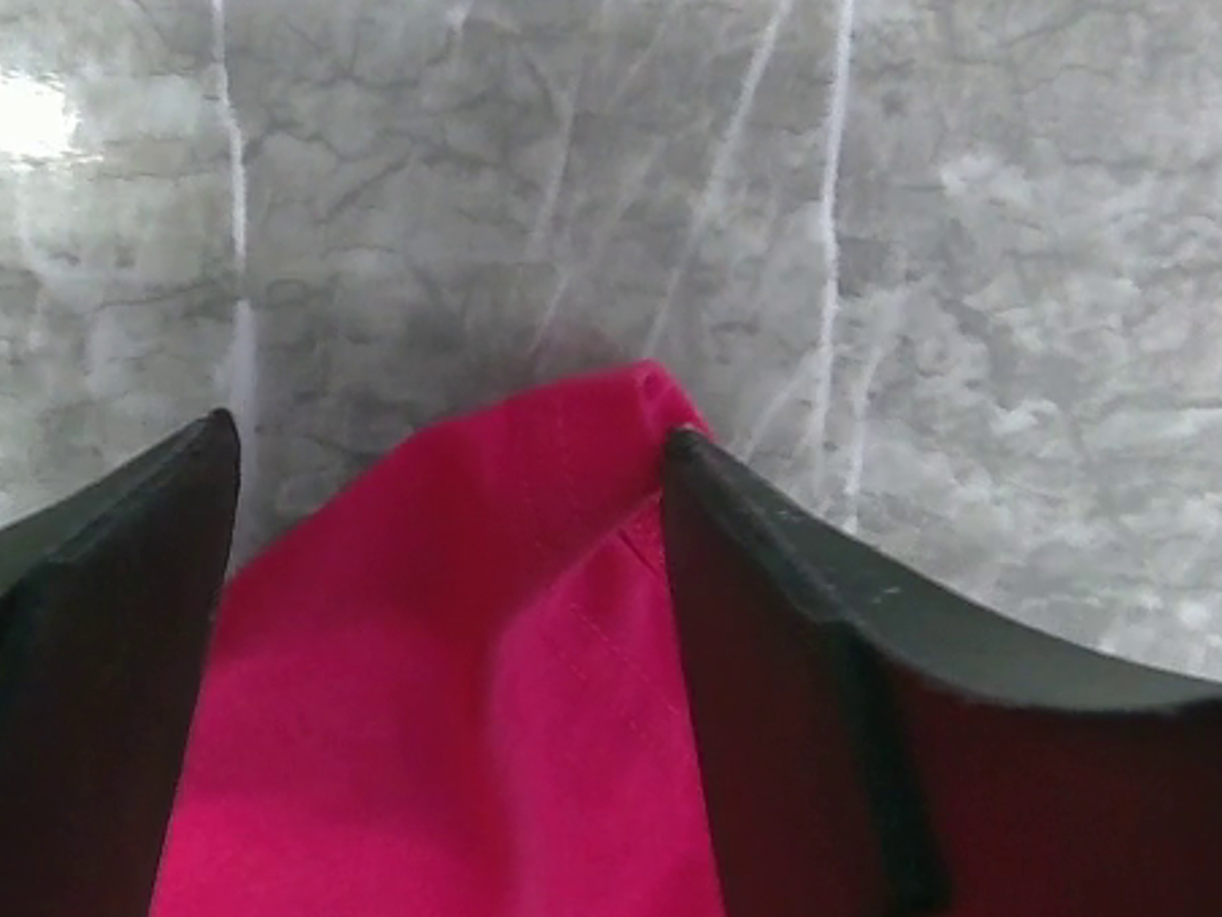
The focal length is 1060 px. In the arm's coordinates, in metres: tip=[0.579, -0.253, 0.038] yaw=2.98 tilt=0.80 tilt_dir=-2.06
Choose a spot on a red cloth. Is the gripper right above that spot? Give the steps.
Red cloth: pixel (442, 761)
Going straight down, the gripper lands at: (418, 421)
Offset right in the picture ≈ 0.002 m
Offset up in the picture ≈ -0.053 m
Picture right, in the arm's axes = (cos(yaw), sin(yaw)) = (cos(2.98), sin(2.98)) = (-0.987, 0.161)
Picture up, in the arm's axes = (-sin(yaw), cos(yaw)) = (-0.161, -0.987)
Move = offset right · picture right + offset up · picture up = 0.002 · (-0.987, 0.161) + (-0.053) · (-0.161, -0.987) = (0.007, 0.053) m
Target = tip + move = (0.579, -0.253) + (0.007, 0.053) = (0.586, -0.200) m
Distance to move = √(0.007² + 0.053²) = 0.053 m
Lined up (within 0.02 m)? 0.053 ≥ 0.02, so no
